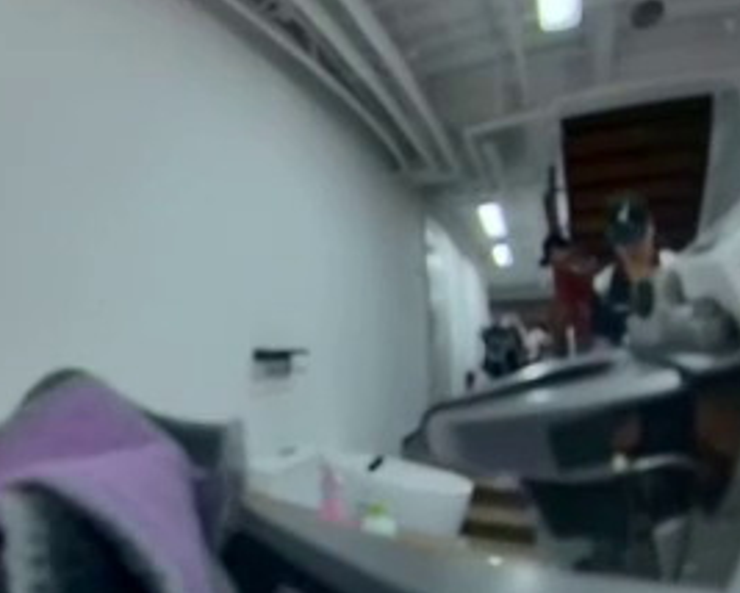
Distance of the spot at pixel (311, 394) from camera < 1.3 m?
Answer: no
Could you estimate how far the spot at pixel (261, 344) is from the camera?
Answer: about 1.59 m
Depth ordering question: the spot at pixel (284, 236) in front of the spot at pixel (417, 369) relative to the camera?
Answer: yes
